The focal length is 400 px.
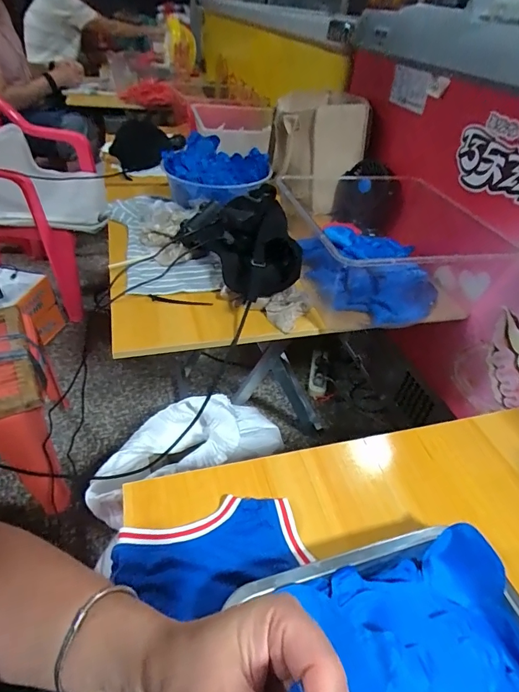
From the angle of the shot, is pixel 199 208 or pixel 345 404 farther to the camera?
pixel 345 404

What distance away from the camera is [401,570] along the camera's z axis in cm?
39.0

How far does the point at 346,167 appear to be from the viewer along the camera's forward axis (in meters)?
1.09

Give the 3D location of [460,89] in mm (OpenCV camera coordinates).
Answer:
(423, -538, 842)

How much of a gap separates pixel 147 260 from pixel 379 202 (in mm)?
544

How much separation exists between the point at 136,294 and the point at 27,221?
1.18 meters

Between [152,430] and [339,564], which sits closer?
[339,564]

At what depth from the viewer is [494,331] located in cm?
71.8

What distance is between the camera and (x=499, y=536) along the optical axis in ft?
1.41

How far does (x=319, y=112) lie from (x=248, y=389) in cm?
71.8

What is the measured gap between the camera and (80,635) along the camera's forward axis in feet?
0.74

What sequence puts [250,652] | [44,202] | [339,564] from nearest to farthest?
[250,652] < [339,564] < [44,202]

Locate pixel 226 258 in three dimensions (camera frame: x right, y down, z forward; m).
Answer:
(-0.058, -0.152, 0.699)

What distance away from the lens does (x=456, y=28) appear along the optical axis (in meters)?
0.90

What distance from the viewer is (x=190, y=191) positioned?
2.964ft

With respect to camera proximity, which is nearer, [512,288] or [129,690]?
[129,690]

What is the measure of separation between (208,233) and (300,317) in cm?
24.7

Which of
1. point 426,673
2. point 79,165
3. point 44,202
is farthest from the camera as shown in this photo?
point 79,165

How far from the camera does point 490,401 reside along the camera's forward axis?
726 millimetres

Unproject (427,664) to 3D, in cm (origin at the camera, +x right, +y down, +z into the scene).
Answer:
(12.9, 24.4, 30.8)

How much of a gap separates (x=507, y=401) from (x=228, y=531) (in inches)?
21.74

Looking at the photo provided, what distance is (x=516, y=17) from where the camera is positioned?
851 millimetres

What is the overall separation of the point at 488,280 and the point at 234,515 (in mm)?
588
